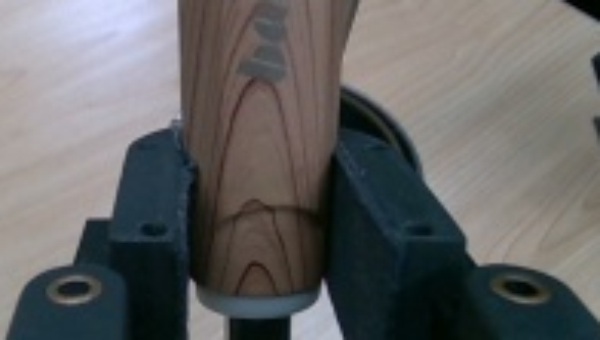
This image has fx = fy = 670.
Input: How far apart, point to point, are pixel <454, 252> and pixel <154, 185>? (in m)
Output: 0.038 meters
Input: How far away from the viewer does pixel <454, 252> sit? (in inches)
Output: 3.1 inches
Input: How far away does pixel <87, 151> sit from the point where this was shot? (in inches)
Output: 14.4 inches
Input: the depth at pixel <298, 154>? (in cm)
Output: 9.3 centimeters
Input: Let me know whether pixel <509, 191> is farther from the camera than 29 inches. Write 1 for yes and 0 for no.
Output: 0
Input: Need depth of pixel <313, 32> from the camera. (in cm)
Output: 9.0 centimeters
